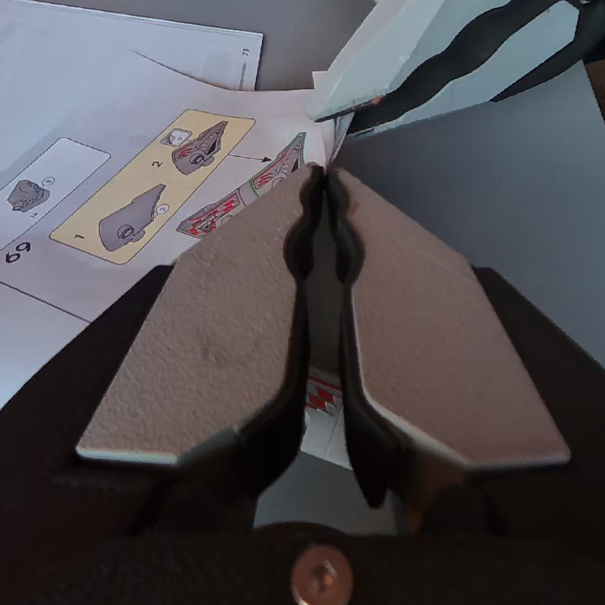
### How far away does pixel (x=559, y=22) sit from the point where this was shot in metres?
0.160 m.

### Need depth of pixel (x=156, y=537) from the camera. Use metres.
0.059 m.

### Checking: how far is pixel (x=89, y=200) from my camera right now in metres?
0.191 m.

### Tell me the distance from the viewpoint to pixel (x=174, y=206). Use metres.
0.193 m.

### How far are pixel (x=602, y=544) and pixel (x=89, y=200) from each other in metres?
0.184 m.

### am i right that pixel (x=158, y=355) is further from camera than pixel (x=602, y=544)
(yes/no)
Yes.

